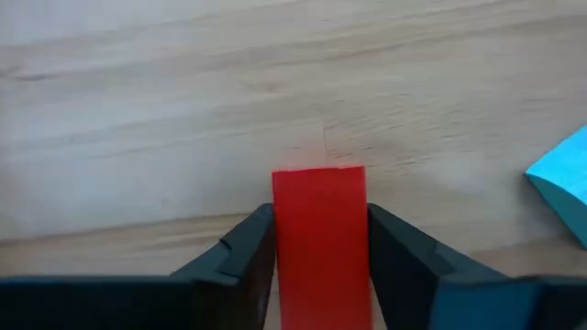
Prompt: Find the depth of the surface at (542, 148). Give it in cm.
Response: 10.1 cm.

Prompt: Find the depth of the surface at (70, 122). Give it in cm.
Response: 11.5 cm.

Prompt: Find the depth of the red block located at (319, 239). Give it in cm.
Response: 9.4 cm.

